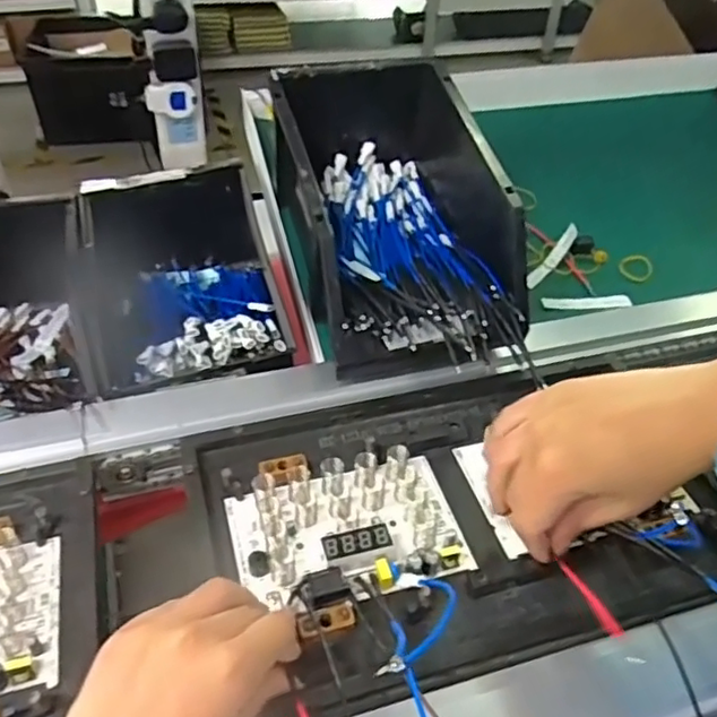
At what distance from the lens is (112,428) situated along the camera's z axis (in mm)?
469

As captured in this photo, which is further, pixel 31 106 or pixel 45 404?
pixel 31 106

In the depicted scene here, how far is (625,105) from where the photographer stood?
88.2 cm

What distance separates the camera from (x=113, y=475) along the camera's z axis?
1.540ft

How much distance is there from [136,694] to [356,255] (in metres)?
0.389

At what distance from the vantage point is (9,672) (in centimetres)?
34.3

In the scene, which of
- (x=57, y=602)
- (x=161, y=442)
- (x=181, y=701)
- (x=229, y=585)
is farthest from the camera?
(x=161, y=442)

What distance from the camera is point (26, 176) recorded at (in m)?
2.461

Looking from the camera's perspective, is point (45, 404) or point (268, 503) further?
point (45, 404)

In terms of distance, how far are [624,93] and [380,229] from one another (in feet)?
1.604

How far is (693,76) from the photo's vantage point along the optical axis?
2.732 feet

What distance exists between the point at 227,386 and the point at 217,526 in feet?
0.428

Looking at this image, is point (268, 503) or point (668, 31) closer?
point (268, 503)

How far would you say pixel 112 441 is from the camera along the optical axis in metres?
0.465

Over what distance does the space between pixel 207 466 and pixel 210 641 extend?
0.174m

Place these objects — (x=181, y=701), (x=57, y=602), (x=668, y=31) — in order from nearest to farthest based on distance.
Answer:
(x=181, y=701) < (x=57, y=602) < (x=668, y=31)

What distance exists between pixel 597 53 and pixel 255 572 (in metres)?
1.271

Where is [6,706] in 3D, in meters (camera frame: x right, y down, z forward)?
(-0.170, 0.168, 0.327)

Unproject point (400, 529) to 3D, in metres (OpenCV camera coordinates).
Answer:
(0.027, 0.107, 0.423)

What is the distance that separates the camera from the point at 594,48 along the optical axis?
1313 mm

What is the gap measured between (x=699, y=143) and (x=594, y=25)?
61.1 cm

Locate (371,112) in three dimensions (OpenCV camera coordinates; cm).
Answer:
(1.2, -21.9, 60.2)

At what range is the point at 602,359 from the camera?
1.768 feet
